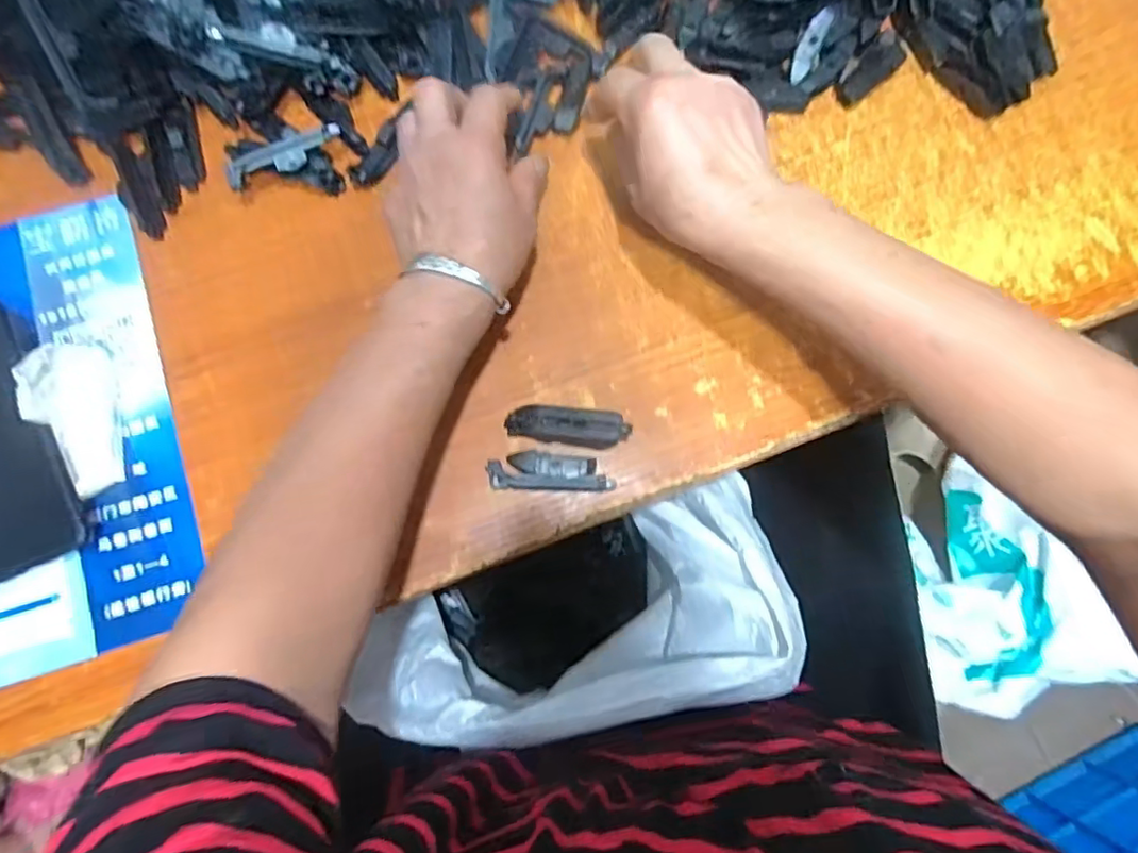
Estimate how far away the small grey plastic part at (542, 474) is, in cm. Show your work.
Edges: (488, 476), (613, 480)
Actual size ≈ 7.5 cm
Size in pixels = √((613 - 488)² + (480 - 476)²) = 125 px
Focal length ≈ 640 px
Depth = focal length × actual size / size in pixels = 640 × 7.5 / 125 = 38.4 cm
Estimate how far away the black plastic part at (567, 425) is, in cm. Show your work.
Edges: (506, 418), (631, 433)
Actual size ≈ 7.6 cm
Size in pixels = √((631 - 506)² + (433 - 418)²) = 126 px
Depth = focal length × actual size / size in pixels = 640 × 7.6 / 126 = 38.6 cm
